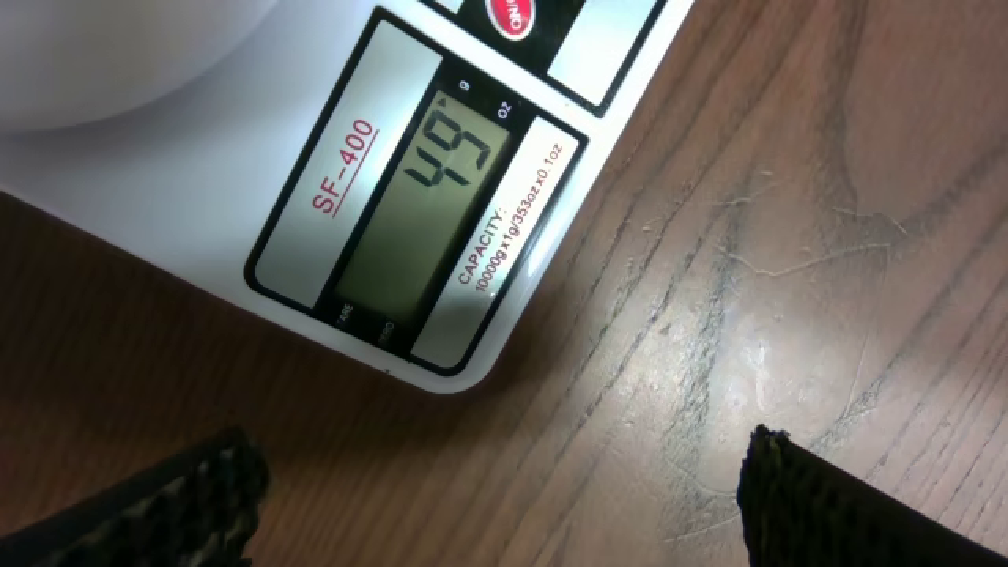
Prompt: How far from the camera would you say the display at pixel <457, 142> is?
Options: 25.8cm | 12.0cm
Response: 12.0cm

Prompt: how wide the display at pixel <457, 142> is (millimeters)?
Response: 19mm

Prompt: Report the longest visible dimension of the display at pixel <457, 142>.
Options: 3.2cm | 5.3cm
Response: 5.3cm

